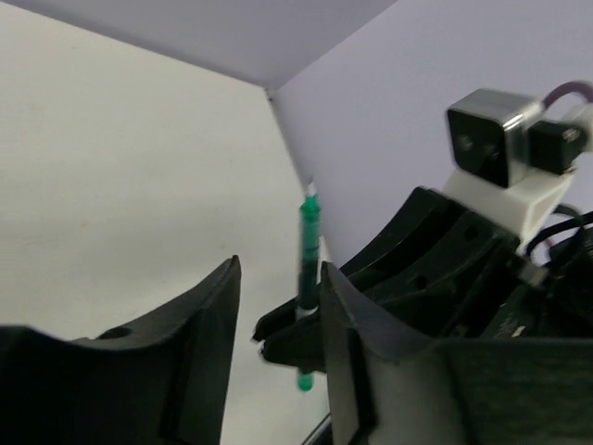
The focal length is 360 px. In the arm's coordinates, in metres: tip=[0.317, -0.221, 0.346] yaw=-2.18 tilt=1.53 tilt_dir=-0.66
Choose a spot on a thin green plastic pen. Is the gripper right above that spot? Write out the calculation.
Thin green plastic pen: at (308, 298)
Going straight down, the gripper lands at: (12, 381)
Gap right in the picture ≈ 0.029 m
Gap up in the picture ≈ -0.001 m
Picture right, in the arm's axes = (cos(yaw), sin(yaw)) = (cos(-2.18), sin(-2.18)) = (-0.572, -0.820)
Picture up, in the arm's axes = (-sin(yaw), cos(yaw)) = (0.820, -0.572)
Move = gap right × picture right + gap up × picture up = 0.029 × (-0.572, -0.820) + (-0.001) × (0.820, -0.572) = (-0.017, -0.023) m
Target = tip + move = (0.317, -0.221) + (-0.017, -0.023) = (0.300, -0.244) m
Distance to move = √((-0.017)² + (-0.023)²) = 0.029 m
Lined up (within 0.02 m)? 0.029 ≥ 0.02, so no
